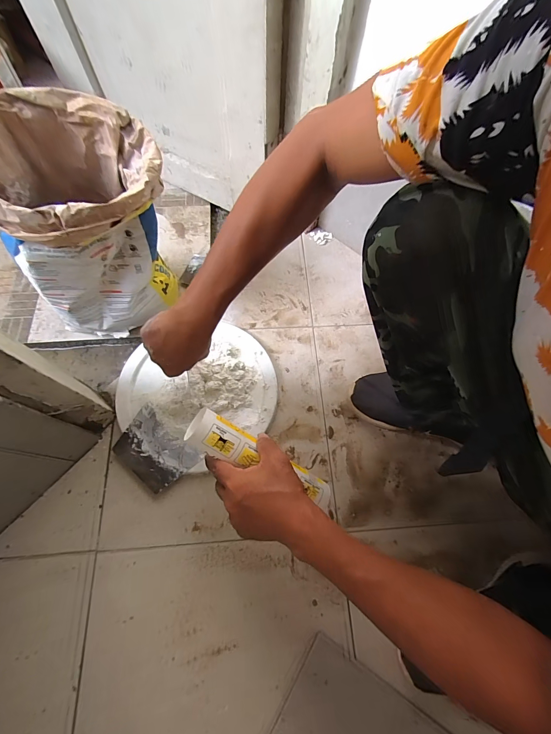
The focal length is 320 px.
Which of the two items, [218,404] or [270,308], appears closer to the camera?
[218,404]

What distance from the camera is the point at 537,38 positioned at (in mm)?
162

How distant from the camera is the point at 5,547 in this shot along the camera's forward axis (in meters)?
0.52

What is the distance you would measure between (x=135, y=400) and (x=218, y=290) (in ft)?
1.18

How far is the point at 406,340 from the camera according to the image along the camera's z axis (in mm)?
364

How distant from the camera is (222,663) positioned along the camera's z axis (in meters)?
0.47

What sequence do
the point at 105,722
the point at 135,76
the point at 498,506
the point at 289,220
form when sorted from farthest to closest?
the point at 135,76
the point at 498,506
the point at 105,722
the point at 289,220

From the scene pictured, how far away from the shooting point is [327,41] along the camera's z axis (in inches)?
19.29

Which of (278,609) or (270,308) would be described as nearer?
(278,609)

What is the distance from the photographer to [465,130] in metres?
0.21

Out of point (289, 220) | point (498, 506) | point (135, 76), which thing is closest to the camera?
point (289, 220)

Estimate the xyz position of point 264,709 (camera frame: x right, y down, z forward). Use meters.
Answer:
(-0.017, 0.495, 0.459)

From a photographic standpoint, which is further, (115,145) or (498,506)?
(498,506)

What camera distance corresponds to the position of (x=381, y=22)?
50.3 centimetres

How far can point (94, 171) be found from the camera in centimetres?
51.2

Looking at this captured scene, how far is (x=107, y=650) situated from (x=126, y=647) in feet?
0.09

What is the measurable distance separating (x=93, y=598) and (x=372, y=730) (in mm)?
451

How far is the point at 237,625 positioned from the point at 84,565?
26.5 centimetres

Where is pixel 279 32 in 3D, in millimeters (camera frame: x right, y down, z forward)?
(7, -543, 508)

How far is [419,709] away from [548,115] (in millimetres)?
700

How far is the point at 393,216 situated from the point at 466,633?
35.7cm

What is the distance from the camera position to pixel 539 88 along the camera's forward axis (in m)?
0.17

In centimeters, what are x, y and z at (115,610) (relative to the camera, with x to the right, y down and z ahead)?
(-24.9, 37.9, 49.1)
